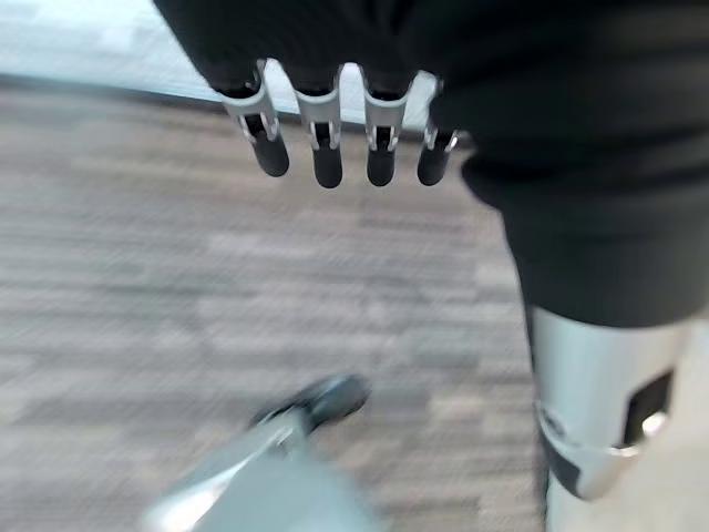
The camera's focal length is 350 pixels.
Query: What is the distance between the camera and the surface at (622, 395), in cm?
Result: About 6.9 cm.
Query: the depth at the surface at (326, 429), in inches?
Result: About 22.5 in.
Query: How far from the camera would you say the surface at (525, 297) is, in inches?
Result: About 2.9 in.
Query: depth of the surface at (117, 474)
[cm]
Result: About 52.6 cm.
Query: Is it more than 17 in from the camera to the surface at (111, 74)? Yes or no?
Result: Yes.
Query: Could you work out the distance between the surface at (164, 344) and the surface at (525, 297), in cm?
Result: About 60.2 cm.
